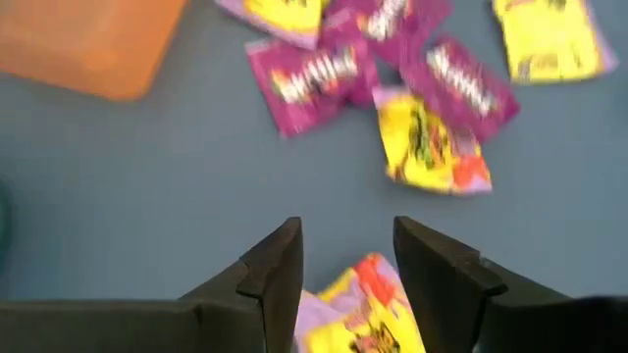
Operator: Identify whether the yellow Sour Patch packet at (x=559, y=50) is left or right of the gripper in the image. Format: JSON
Robot: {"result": "right"}
Operator: For pointing straight at the yellow Sour Patch packet at (x=559, y=50), is the needed shift up or down in the camera frame? Format: JSON
Robot: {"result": "up"}
